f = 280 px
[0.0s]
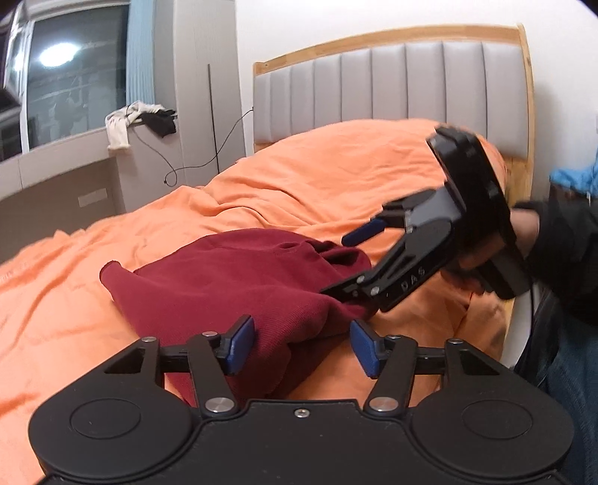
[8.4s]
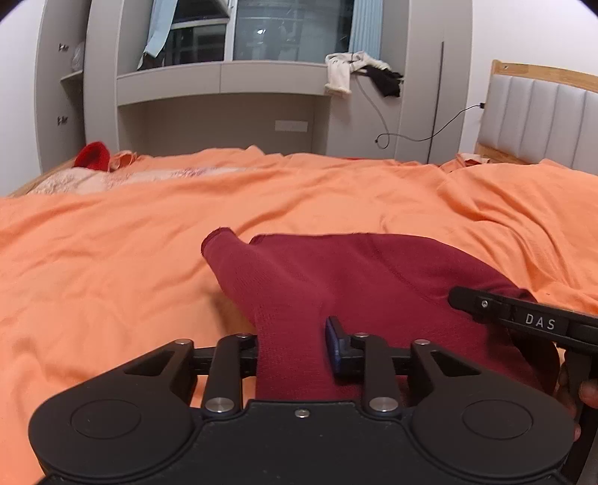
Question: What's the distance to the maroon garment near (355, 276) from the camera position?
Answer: 8.9in.

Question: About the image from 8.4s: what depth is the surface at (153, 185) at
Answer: 17.5in.

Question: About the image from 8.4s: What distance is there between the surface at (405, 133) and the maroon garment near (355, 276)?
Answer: 72.4in.

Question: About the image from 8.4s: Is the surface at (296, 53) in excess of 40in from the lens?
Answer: Yes.

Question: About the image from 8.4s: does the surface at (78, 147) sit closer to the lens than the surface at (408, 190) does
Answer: No.

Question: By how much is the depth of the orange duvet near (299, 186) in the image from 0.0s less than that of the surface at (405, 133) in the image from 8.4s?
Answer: 44.4in.

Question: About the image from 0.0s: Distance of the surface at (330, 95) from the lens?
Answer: 47.2in.

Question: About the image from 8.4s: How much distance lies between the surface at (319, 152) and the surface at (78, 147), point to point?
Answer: 76.0in.

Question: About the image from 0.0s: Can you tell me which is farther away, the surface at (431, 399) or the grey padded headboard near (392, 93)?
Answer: The grey padded headboard near (392, 93).

